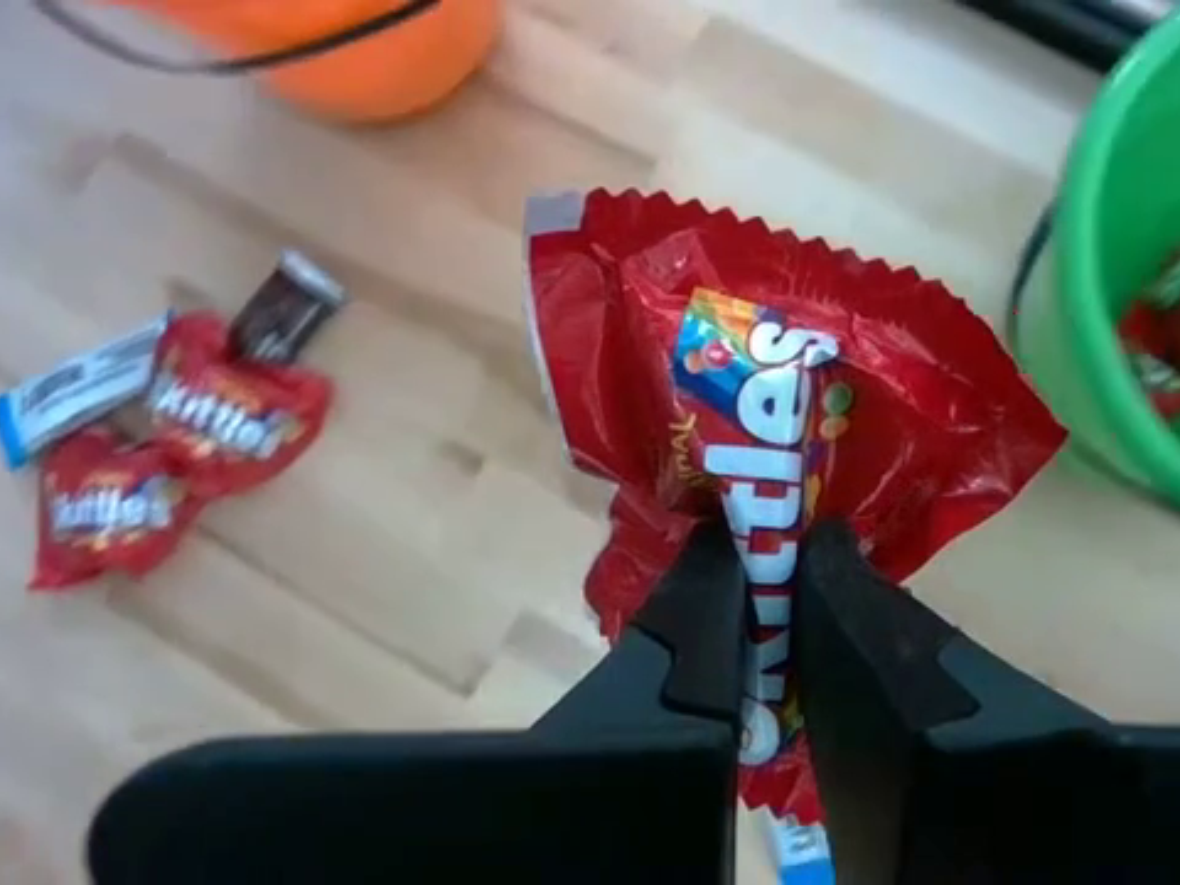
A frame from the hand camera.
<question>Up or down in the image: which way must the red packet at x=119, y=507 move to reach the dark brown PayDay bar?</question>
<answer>Up.</answer>
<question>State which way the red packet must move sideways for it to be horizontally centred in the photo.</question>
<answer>Right.</answer>
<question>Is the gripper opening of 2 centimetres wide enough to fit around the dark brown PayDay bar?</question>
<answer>No.</answer>
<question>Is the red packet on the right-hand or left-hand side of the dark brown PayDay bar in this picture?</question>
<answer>Left.</answer>
